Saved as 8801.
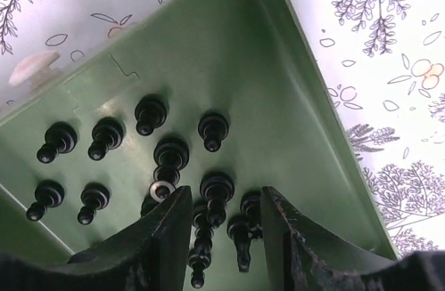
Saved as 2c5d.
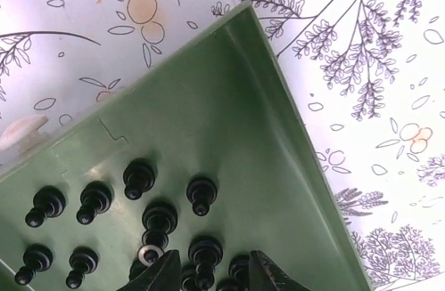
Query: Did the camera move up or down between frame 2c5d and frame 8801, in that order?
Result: Down
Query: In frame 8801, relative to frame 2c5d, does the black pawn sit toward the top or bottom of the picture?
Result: Top
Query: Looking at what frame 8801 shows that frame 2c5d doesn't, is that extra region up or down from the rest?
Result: Down
